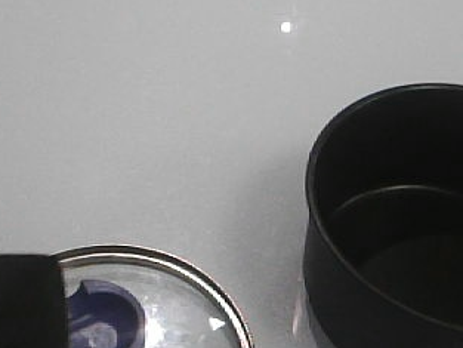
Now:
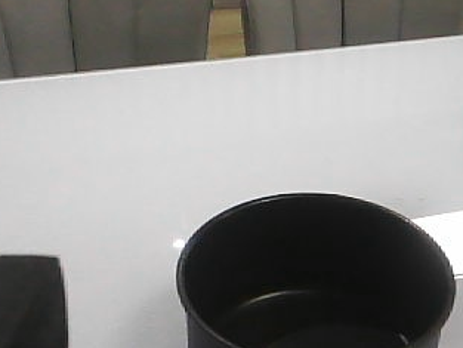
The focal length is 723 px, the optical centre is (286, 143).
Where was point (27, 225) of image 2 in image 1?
[147, 51]
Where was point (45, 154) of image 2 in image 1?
out of view
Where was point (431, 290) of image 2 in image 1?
out of view
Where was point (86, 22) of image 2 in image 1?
out of view
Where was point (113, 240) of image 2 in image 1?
[235, 85]
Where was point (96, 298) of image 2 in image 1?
[213, 153]
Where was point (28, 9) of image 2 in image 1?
out of view
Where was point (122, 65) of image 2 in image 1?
out of view
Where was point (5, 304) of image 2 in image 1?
on the gripper
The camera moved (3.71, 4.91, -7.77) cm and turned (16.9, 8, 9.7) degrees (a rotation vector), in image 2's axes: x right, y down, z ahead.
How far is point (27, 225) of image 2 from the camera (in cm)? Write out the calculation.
Same point in image 1: (147, 51)
Lens distortion: small
With the camera's turn undone = (147, 51) rotated by (-16.9, -8, -9.7) degrees = (40, 301)
Parallax in y = 301 - 225 = 76 px
Pixels from centre = 301 - 143 = 158 px
Depth = (focal length * move down - pixels from centre * move ahead) / parallax = (723 * 4.91 - 158 * (-7.77)) / 76 = (3549.93 - (-1227.66)) / 76 = 4777.59 / 76 = 62.9 cm
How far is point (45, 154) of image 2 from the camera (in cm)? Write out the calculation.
Same point in image 1: out of view, so can't triangulate
Depth: about 72.8 cm
